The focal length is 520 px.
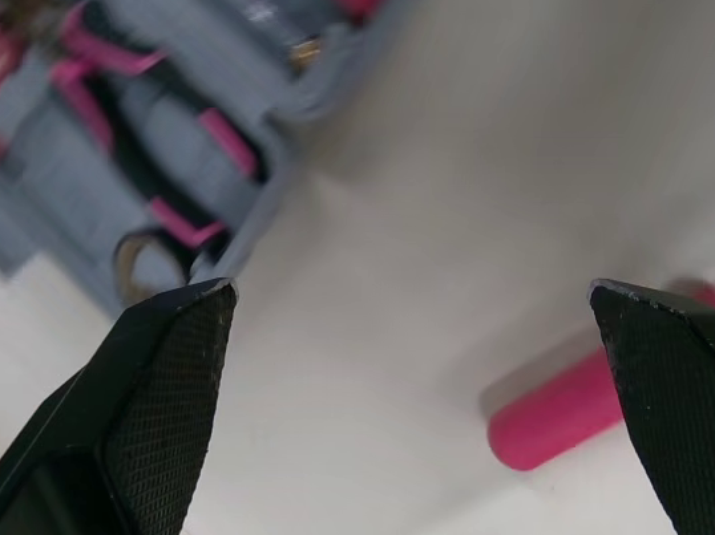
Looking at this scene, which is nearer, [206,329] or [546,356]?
[206,329]

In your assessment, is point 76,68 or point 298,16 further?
point 76,68

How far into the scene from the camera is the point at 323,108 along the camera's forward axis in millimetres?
162

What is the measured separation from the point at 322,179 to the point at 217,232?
0.047 metres

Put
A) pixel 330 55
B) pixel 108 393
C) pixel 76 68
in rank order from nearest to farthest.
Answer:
pixel 108 393, pixel 330 55, pixel 76 68

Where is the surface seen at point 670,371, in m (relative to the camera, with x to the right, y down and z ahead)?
(0.045, 0.015, 0.076)

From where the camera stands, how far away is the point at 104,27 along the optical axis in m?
0.194

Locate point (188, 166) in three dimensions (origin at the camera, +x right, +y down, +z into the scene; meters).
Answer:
(-0.065, -0.039, 0.202)

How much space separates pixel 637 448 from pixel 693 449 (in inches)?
0.66

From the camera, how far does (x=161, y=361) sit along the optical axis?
68 millimetres

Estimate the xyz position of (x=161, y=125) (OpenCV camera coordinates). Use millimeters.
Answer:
(-76, -55, 202)

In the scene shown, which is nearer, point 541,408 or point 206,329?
point 206,329

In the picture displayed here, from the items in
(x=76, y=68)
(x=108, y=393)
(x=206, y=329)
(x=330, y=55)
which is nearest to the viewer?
(x=108, y=393)

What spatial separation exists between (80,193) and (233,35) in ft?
0.388

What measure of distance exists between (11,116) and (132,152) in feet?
0.254

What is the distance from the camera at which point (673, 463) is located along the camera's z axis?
0.075m

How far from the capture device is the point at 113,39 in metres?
0.194

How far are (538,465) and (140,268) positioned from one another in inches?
6.97

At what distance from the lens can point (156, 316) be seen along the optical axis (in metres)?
0.074

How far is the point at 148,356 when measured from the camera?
2.59 inches

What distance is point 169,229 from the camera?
209 millimetres

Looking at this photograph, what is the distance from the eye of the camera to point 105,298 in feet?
0.777

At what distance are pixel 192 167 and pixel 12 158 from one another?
11.0 cm
